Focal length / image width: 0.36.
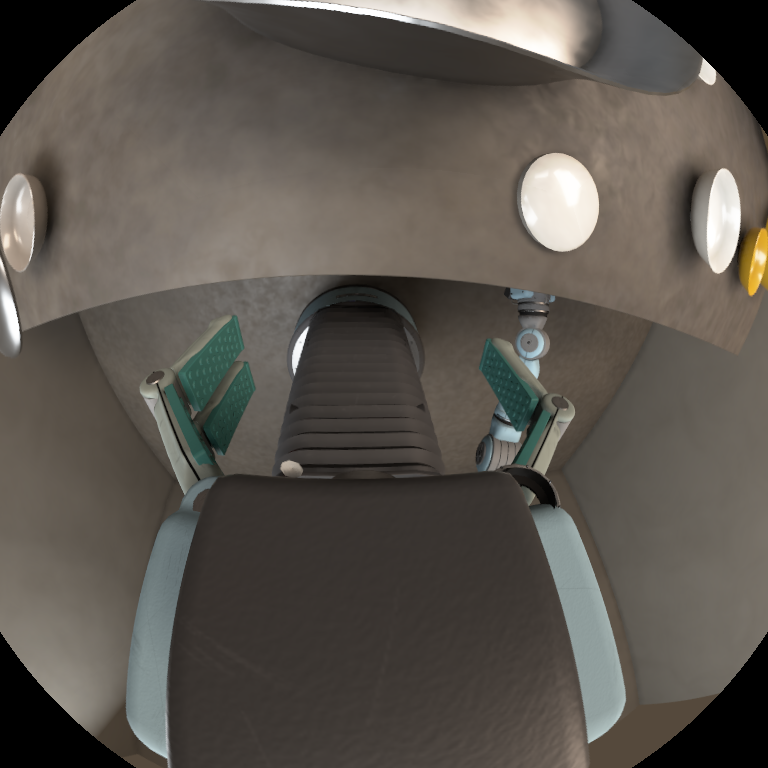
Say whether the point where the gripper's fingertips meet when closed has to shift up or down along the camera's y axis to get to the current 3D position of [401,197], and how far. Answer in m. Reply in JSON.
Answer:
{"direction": "up", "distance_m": 0.149}

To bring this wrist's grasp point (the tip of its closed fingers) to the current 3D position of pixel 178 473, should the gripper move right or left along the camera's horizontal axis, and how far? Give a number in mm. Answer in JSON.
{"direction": "left", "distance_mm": 41}

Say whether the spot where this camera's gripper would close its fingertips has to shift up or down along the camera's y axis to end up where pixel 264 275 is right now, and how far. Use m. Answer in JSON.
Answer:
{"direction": "up", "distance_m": 0.091}

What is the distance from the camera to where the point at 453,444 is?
5.649 feet

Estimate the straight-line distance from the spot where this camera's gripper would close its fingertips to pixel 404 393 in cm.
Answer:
39.1

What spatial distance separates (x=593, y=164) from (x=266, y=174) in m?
0.335

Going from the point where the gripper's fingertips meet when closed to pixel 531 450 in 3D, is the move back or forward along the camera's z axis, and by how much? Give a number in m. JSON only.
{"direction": "back", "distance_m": 0.058}

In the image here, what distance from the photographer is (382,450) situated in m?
0.411

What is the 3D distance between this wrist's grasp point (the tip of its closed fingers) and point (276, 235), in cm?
17.2

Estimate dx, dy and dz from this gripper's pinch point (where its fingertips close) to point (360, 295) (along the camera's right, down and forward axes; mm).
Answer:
(-68, -276, 741)

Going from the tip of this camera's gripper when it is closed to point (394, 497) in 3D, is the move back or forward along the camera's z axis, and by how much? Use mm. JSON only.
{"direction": "back", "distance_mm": 110}

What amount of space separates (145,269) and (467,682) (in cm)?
36.4

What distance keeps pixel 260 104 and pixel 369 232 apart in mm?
167

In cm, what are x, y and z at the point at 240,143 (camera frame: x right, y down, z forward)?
(-12.6, -21.1, 15.2)

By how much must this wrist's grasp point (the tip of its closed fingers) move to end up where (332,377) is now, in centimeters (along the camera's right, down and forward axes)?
(-9.5, 0.2, 42.0)

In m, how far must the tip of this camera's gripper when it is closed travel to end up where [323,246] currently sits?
0.154

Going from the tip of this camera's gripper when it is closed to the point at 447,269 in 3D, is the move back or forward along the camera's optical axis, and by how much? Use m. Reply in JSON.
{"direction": "forward", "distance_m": 0.120}

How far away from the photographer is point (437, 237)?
231 mm

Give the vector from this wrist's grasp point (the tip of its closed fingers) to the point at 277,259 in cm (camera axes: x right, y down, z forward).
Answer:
(-9.2, -10.3, 9.8)

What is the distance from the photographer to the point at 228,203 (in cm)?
18.7
